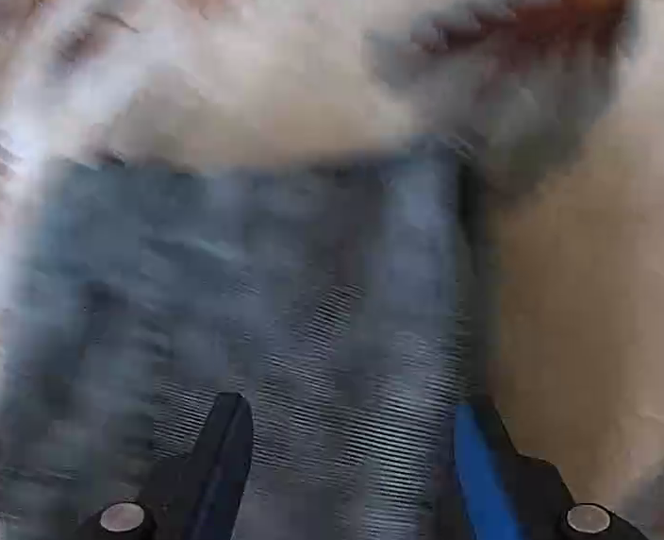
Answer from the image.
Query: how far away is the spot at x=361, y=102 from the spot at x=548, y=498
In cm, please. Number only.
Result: 18.2
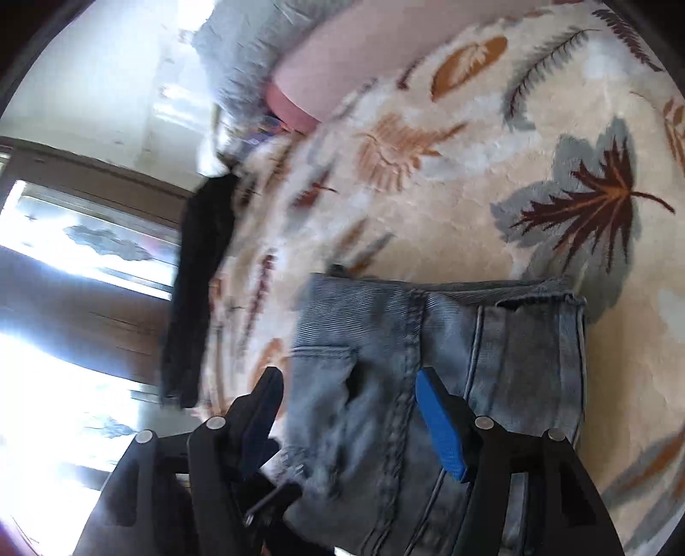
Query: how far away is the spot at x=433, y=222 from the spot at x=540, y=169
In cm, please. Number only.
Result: 10.3
